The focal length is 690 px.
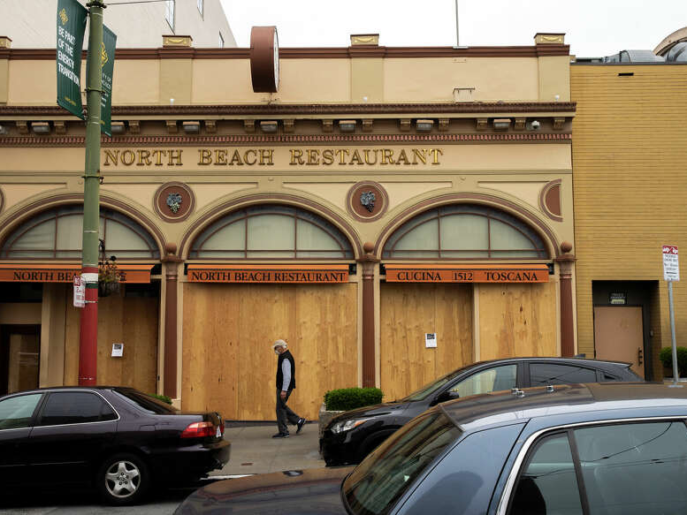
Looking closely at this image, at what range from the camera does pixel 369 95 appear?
15476mm

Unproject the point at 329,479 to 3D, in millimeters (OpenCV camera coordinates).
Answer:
(-82, 1280, 3984)

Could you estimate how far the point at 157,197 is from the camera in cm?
1536

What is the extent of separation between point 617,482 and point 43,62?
15891 millimetres

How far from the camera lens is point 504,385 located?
8.75 meters

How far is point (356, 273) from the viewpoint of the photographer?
15189 millimetres

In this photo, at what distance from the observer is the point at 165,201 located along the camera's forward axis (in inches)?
604

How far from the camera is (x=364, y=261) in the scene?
1511 centimetres

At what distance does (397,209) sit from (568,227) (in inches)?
147

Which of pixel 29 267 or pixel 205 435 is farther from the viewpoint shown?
pixel 29 267

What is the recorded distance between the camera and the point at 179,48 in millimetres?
15521

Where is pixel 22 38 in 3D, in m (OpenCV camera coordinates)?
(-8.16, -5.57, 17.40)

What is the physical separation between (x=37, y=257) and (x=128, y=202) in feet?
7.95

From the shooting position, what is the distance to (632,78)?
51.8 feet

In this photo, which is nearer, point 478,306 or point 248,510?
point 248,510

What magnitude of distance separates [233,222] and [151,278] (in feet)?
7.22

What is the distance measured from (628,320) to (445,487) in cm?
1413

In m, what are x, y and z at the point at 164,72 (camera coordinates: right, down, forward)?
(-4.02, -4.16, 15.49)

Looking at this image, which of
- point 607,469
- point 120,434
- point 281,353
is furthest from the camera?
point 281,353

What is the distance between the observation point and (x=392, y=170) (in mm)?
15385

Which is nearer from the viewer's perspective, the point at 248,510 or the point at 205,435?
the point at 248,510

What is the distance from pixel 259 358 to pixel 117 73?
7183mm

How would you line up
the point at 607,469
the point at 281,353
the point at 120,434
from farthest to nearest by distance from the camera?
the point at 281,353 > the point at 120,434 > the point at 607,469
